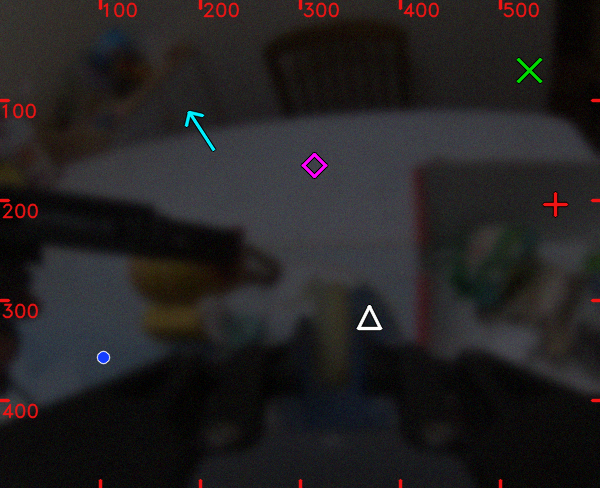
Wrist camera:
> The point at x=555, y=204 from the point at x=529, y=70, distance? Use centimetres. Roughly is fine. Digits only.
107
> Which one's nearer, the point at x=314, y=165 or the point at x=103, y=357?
point at x=103, y=357
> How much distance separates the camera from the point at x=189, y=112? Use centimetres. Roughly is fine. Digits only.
117
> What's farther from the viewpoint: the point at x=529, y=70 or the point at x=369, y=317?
point at x=529, y=70
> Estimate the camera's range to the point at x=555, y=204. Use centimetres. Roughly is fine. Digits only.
30
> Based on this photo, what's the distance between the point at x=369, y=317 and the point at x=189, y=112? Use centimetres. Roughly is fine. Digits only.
107
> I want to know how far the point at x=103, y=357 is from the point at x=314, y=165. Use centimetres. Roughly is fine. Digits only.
39
